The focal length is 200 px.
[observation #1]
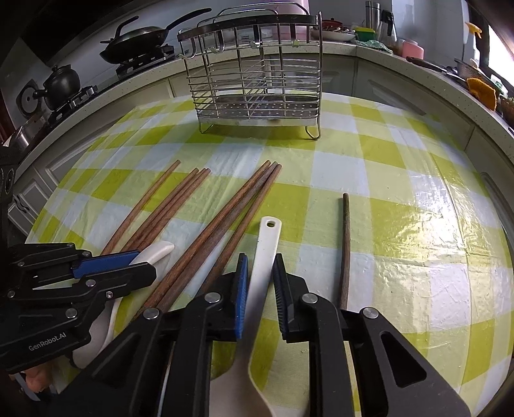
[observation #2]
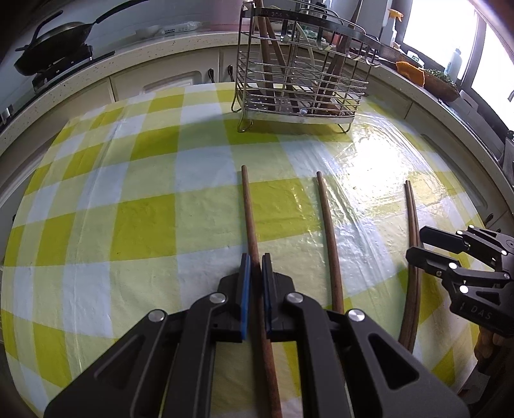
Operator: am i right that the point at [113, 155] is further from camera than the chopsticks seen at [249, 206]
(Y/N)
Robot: Y.
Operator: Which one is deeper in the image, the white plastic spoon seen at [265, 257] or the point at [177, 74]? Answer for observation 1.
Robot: The point at [177, 74].
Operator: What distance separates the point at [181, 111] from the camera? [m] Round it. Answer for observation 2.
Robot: Around 0.25 m.
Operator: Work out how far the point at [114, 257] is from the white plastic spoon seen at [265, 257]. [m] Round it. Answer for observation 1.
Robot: Around 0.11 m.
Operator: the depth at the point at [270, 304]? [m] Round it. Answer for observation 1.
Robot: Around 0.12 m.
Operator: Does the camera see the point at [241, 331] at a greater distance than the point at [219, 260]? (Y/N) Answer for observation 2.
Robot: N.
